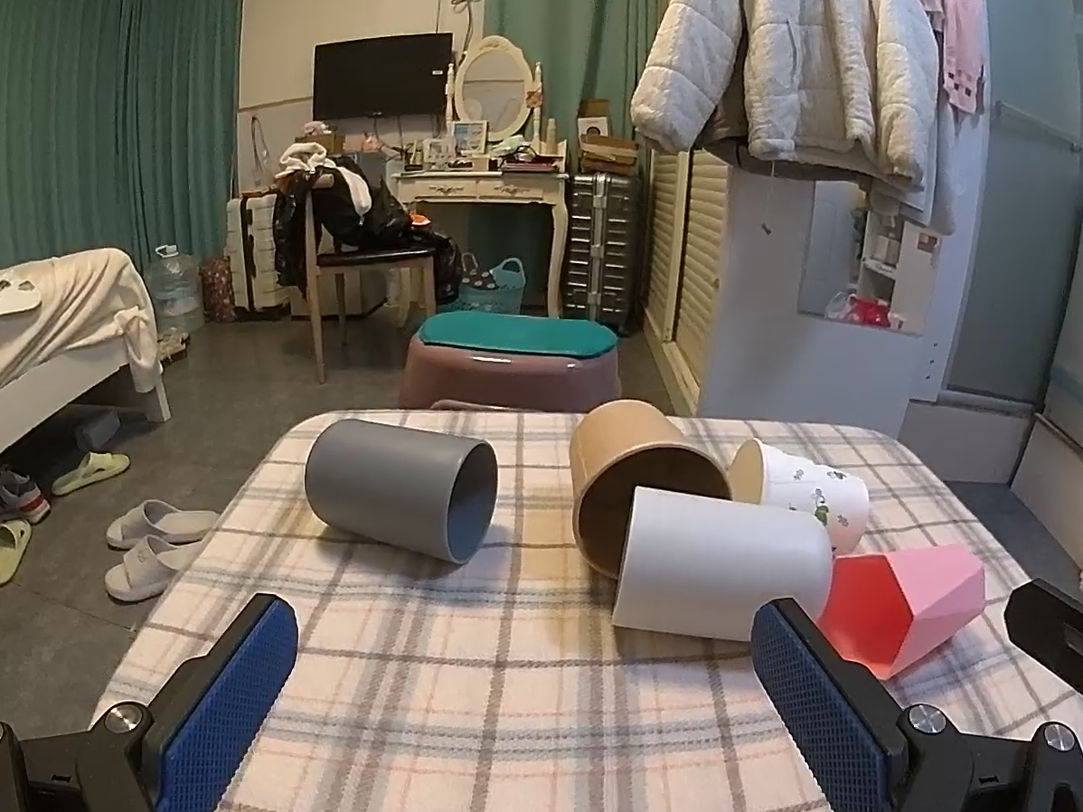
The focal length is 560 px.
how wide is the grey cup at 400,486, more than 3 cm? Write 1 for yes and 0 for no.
1
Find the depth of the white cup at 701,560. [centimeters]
Approx. 23.8 cm.
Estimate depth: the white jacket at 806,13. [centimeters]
Approx. 74.0 cm.
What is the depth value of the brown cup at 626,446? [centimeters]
Approx. 28.5 cm.
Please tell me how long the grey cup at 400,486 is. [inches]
Approx. 4.6 in.
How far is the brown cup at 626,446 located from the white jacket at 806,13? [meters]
Approx. 1.086 m.
